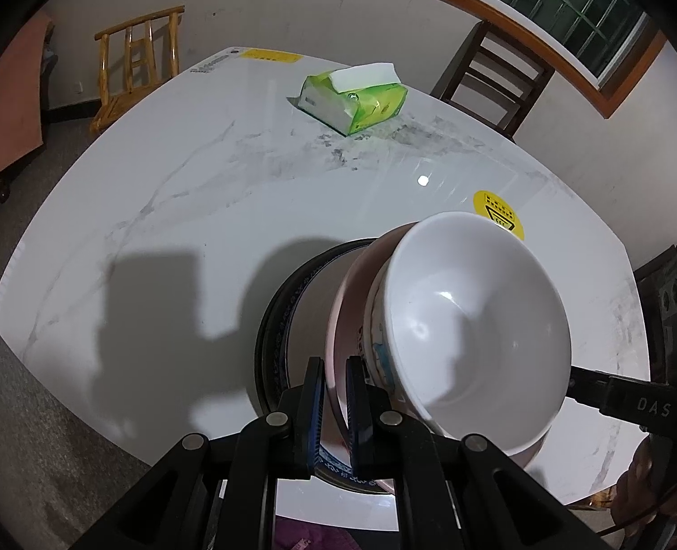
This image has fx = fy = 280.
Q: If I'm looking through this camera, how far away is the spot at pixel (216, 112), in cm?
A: 31.6
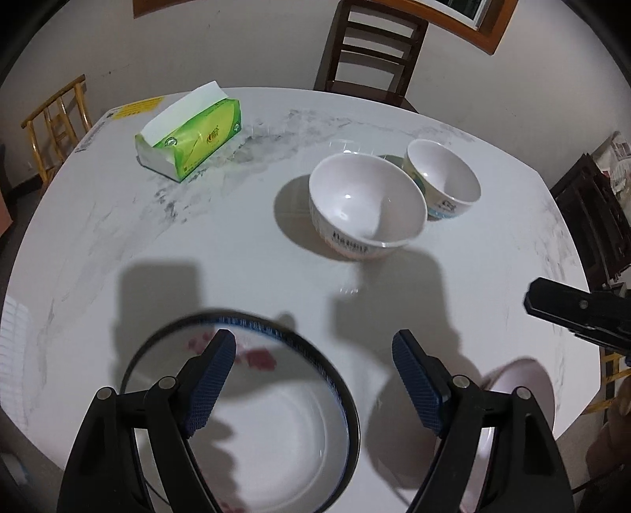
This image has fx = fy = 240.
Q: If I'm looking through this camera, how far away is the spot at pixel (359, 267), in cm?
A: 24.7
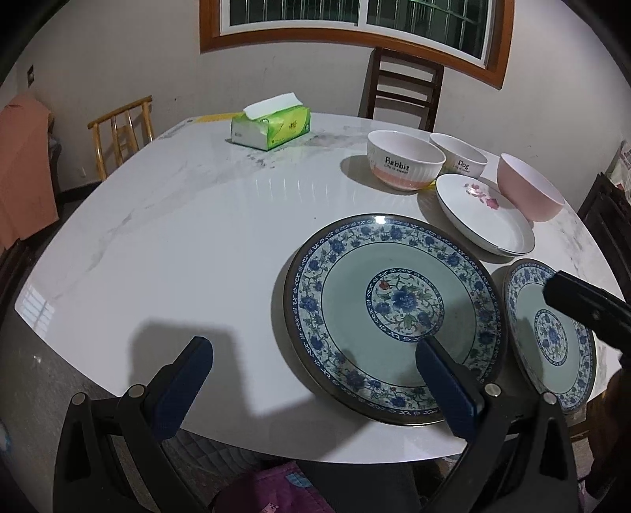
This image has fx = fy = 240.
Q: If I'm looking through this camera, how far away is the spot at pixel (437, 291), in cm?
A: 20.3
